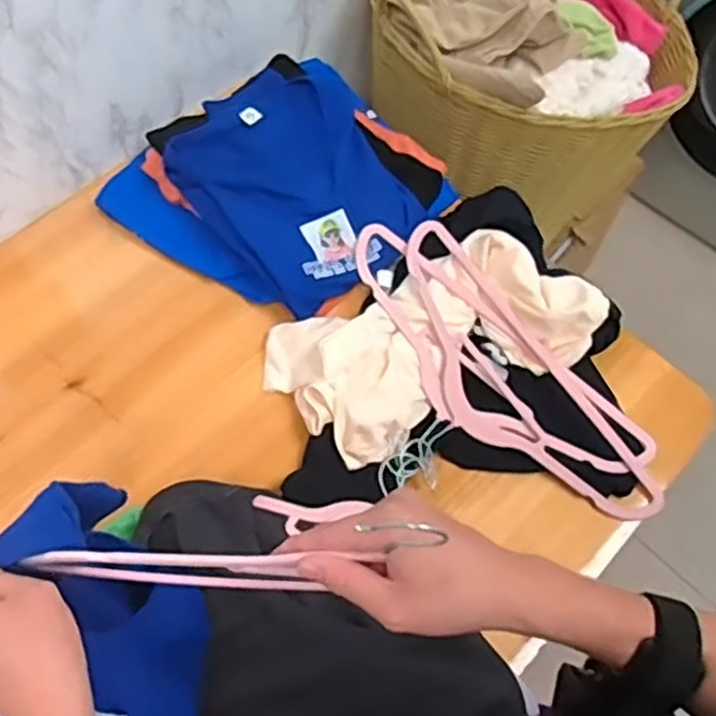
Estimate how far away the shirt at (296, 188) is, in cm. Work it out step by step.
Endpoints: (206, 109), (358, 276)
True size: about 26.8 cm
Apparent size = sqrt((358 - 206)^2 + (276 - 109)^2) = 226 px
Focal length: about 750 px
Distance from the camera = focal length * true size / apparent size = 750 * 26.8 / 226 = 88.9 cm
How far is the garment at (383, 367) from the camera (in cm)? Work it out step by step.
Endpoints: (302, 420), (591, 284)
True size: about 35.2 cm
Apparent size = sqrt((591 - 302)^2 + (420 - 284)^2) = 319 px
Distance from the camera = focal length * true size / apparent size = 750 * 35.2 / 319 = 82.8 cm
